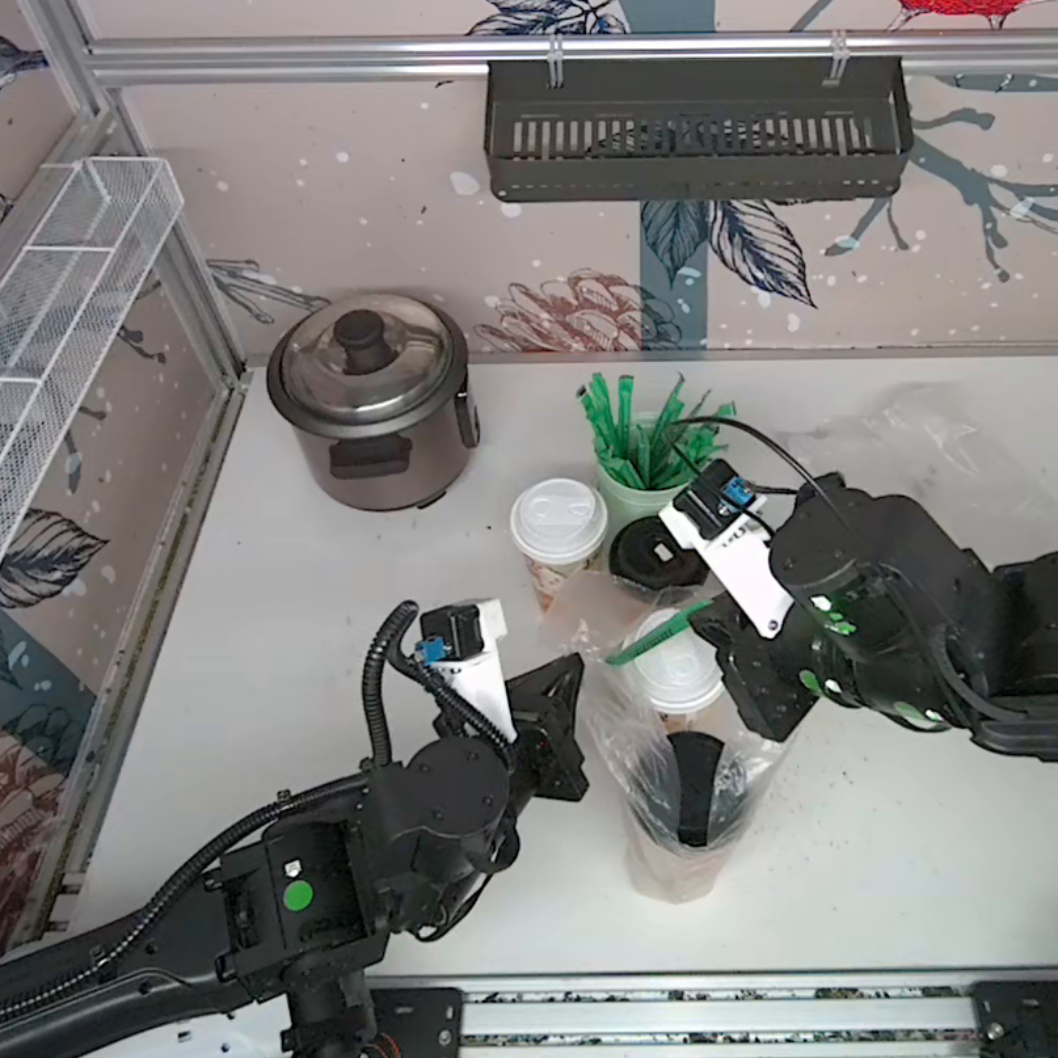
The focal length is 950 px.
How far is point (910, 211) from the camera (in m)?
1.126
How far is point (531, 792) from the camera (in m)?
0.615
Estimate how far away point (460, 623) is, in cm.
59.7
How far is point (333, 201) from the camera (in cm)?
110.5
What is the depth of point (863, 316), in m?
1.238
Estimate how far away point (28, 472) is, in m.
0.727
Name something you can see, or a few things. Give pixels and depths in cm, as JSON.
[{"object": "black hanging wire basket", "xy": [563, 129], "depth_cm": 96.1}, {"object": "silver rice cooker", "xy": [379, 409], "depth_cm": 94.5}]
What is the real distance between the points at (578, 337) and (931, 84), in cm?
52.5
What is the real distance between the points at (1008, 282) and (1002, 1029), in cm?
82.2
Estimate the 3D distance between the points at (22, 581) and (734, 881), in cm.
70.6
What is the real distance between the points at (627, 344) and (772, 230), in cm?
25.0
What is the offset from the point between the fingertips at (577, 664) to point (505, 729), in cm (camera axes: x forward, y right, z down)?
-8.7, -4.2, 2.2
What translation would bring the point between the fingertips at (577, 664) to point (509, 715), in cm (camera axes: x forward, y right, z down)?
-10.0, -3.8, 0.9
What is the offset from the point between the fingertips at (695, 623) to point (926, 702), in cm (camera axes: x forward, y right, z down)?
-17.9, 9.4, 0.1
